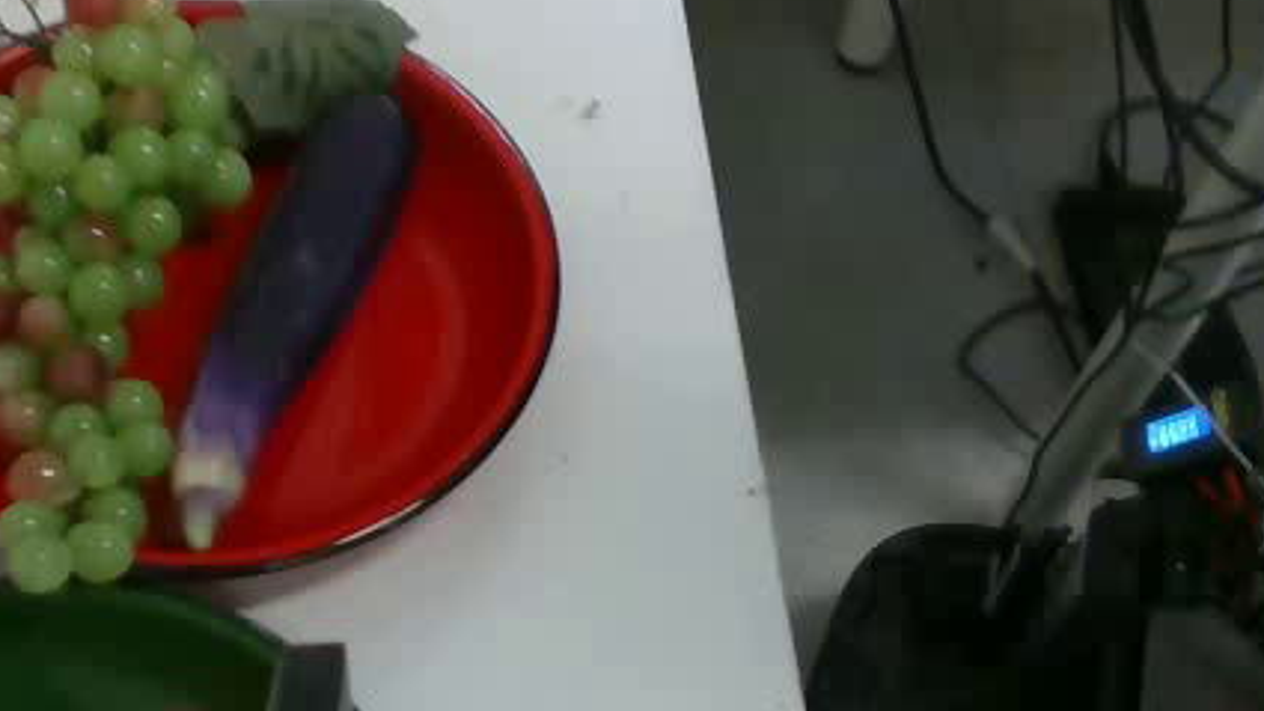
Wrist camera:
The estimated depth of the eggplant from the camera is 60.0 cm.
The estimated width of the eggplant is 3.3 cm.
